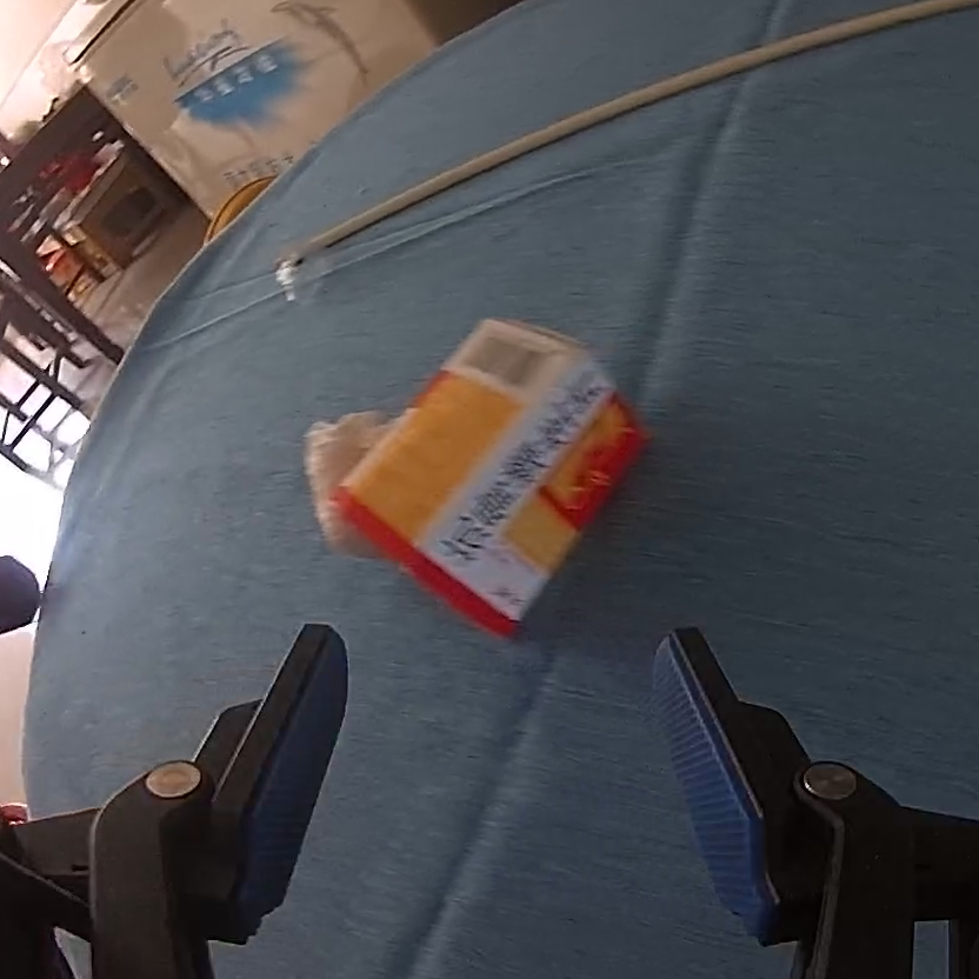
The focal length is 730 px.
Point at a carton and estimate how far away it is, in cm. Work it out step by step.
Location: (492, 472)
Edges: (411, 577), (580, 345)
Size in the image = √((580 − 411)² + (577 − 345)²) = 287 px
Physical size ≈ 7.9 cm
Distance from the camera = focal length × physical size / size in the image = 730 × 7.9 / 287 = 20.1 cm
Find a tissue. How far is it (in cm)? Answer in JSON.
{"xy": [333, 460], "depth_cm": 23.6}
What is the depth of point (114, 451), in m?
0.437
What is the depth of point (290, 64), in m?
1.106
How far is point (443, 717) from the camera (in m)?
0.207
